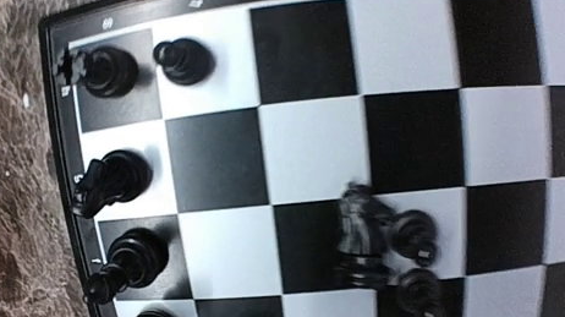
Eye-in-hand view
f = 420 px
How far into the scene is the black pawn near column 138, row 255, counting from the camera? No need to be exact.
13 cm.

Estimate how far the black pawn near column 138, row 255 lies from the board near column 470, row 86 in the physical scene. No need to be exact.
Close to 12 cm.

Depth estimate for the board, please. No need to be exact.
12 cm, roughly.

